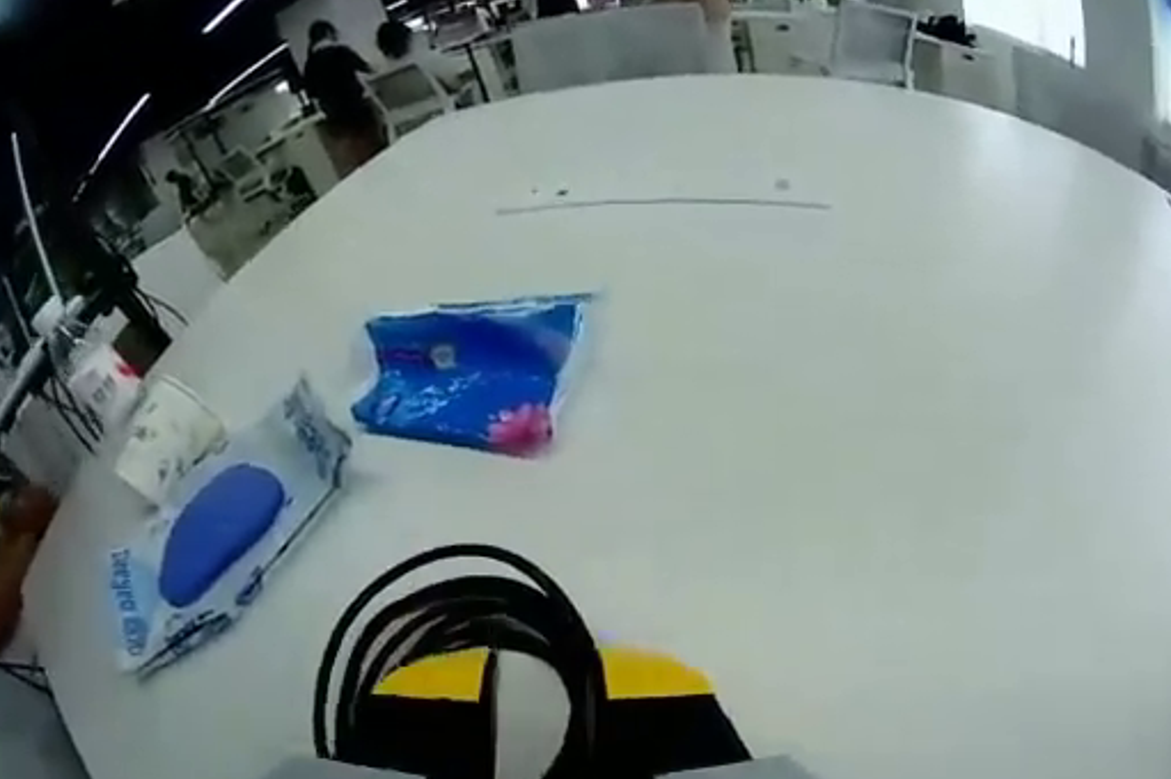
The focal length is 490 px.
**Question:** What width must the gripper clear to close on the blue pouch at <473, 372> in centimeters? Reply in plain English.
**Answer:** The width across the blue pouch at <473, 372> works out to 7.6 centimeters.

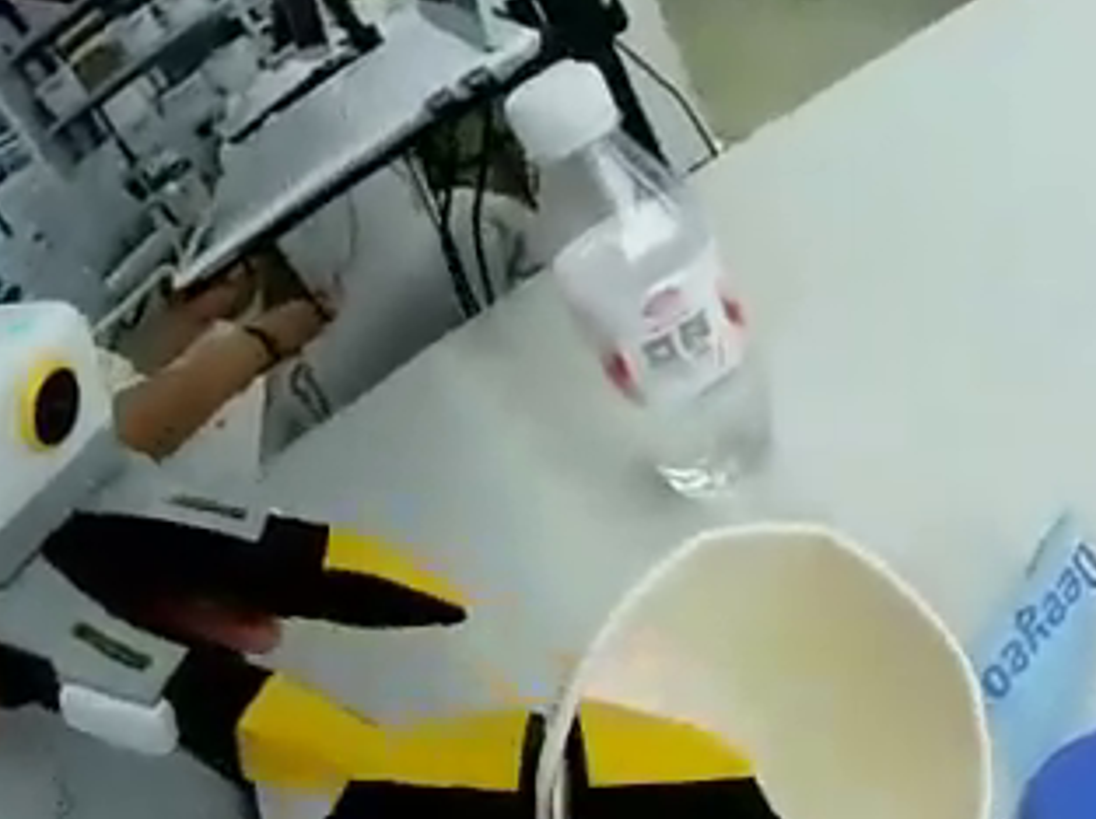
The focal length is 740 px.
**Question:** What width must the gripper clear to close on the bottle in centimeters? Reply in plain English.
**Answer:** The width across the bottle works out to 5.1 centimeters.

